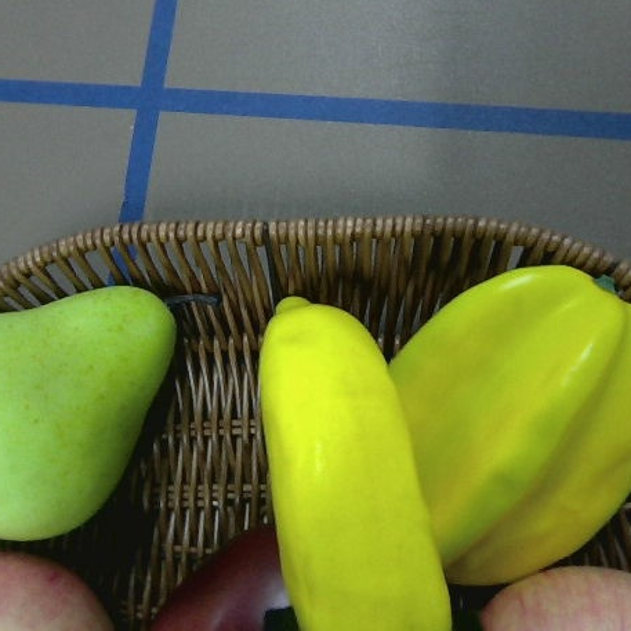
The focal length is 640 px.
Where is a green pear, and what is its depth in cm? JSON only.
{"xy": [10, 413], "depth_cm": 17.4}
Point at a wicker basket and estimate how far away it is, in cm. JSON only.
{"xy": [195, 486], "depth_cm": 23.4}
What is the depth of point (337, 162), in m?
0.25
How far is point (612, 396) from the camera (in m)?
0.16
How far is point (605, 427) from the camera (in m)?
0.16
